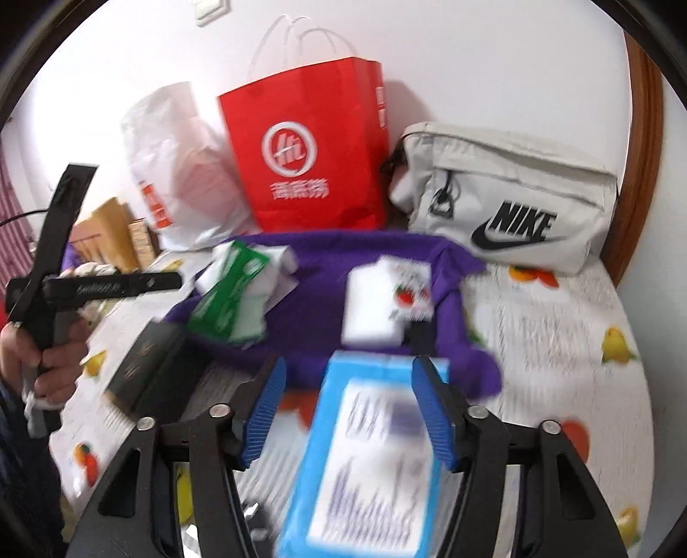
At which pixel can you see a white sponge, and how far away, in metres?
(369, 304), 0.242 metres

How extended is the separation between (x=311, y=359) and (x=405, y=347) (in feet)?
0.28

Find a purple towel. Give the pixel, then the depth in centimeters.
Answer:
[326,279], 34.4 centimeters

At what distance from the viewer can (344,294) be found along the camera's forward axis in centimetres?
31.8

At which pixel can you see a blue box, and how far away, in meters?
(369, 450), 0.141 meters

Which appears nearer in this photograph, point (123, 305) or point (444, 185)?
point (444, 185)

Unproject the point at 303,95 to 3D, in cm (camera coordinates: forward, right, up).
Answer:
(26.7, -5.8, 25.1)

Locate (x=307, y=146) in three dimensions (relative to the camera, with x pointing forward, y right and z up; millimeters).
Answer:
(318, -57, 197)

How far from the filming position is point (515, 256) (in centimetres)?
30.1

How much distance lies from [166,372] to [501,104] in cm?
57.2

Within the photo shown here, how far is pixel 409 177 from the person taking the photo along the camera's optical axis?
1.122 feet

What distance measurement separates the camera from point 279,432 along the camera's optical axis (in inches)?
8.28

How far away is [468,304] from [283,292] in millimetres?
228

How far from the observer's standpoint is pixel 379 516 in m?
0.11

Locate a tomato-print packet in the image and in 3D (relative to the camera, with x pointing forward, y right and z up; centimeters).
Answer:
[409, 295], at (24.2, 5.7, -0.4)

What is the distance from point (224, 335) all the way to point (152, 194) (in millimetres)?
308

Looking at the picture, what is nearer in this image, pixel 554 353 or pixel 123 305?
pixel 554 353

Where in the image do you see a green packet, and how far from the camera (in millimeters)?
[227,292], 286 millimeters

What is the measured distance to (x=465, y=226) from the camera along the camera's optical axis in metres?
0.31

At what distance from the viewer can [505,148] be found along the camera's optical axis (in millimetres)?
245

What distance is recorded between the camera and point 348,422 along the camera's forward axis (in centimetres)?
15.6

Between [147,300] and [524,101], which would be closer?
[524,101]
